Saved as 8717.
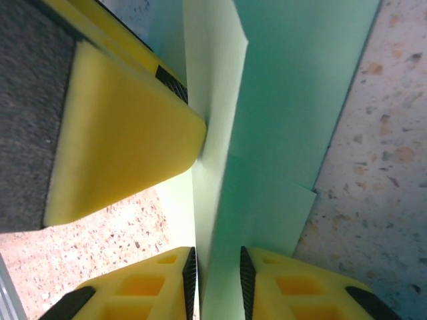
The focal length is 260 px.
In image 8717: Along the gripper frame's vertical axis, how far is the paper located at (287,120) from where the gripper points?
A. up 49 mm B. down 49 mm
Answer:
A
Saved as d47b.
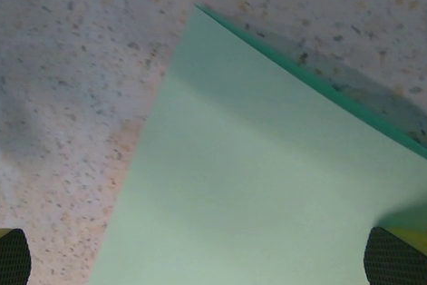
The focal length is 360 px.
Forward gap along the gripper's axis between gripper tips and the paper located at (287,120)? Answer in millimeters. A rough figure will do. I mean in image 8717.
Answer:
8 mm
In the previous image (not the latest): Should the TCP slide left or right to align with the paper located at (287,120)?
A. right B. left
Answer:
A
